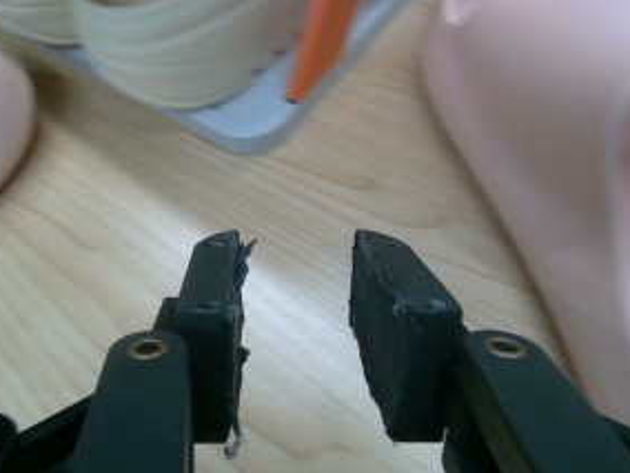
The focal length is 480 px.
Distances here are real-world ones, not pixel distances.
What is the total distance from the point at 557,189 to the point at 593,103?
30 mm

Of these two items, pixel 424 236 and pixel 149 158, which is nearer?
pixel 424 236

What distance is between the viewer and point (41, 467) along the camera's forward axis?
0.196 ft

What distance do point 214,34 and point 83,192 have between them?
0.10 m

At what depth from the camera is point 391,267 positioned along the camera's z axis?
0.09 meters

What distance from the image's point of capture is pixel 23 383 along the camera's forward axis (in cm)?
18.1

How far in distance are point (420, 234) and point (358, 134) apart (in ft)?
0.19

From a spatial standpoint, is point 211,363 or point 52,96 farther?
point 52,96

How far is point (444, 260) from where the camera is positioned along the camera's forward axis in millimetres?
196

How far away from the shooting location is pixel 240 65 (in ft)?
0.72

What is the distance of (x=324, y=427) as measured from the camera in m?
0.17

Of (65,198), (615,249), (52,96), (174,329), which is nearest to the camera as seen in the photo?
(174,329)

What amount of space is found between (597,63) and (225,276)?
13.3cm

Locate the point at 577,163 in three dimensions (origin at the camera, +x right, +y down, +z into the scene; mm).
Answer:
(81, -23, 159)

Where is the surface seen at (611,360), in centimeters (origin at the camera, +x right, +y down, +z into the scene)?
(9.0, 3.8, 15.7)

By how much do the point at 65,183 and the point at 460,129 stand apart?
185 mm

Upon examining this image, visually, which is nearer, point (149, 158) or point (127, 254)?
point (127, 254)

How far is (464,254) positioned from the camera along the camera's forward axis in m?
0.20

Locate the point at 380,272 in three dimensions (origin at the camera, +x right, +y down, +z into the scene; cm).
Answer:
(1.2, 0.6, 8.9)

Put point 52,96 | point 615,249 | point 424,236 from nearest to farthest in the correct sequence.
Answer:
point 615,249, point 424,236, point 52,96

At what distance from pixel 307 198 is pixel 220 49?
0.244 ft

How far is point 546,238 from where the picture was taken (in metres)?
0.18

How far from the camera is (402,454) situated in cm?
16.3
